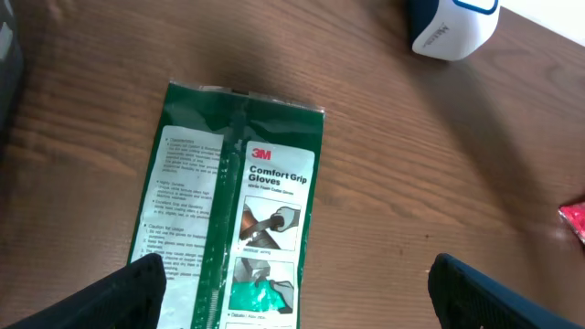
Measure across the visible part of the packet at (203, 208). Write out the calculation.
Physical size ≈ 13.4 cm
Endpoints: (141, 201), (309, 221)
Size in pixels = √((309 − 141)² + (221 − 201)²) = 169 px
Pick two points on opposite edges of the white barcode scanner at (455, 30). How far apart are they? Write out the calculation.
Physical size ≈ 9.3 cm
Endpoints: (410, 30), (494, 30)
Size in pixels = 494 − 410 = 84 px
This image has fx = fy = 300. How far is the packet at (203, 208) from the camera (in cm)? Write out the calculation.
Depth = focal length × physical size ÷ size in pixels = 300 × 13.4 ÷ 169 = 23.8 cm
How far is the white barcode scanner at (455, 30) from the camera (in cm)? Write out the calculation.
Depth = focal length × physical size ÷ size in pixels = 300 × 9.3 ÷ 84 = 33.2 cm
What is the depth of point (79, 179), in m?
0.218
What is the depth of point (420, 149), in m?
0.342
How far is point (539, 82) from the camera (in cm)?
45.7
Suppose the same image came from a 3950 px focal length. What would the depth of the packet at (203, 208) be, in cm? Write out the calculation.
Depth = focal length × physical size ÷ size in pixels = 3950 × 13.4 ÷ 169 = 313.2 cm
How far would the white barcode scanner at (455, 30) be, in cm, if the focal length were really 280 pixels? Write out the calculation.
Depth = focal length × physical size ÷ size in pixels = 280 × 9.3 ÷ 84 = 31.0 cm
